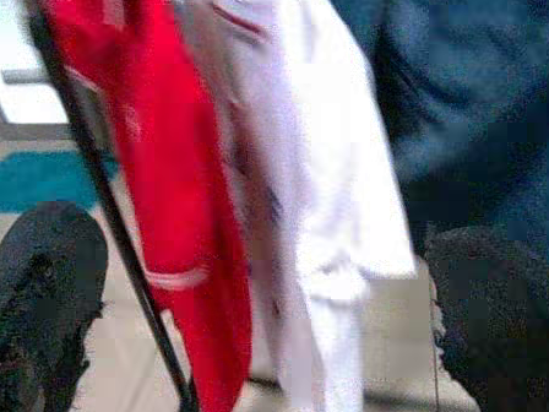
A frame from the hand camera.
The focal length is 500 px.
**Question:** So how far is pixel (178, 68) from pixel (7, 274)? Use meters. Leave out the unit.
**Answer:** 0.271

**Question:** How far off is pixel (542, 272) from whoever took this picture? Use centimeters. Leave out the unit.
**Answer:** 7.7

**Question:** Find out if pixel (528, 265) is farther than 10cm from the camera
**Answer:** no

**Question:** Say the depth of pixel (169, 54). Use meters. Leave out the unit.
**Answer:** 0.315

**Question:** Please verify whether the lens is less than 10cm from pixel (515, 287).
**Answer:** yes

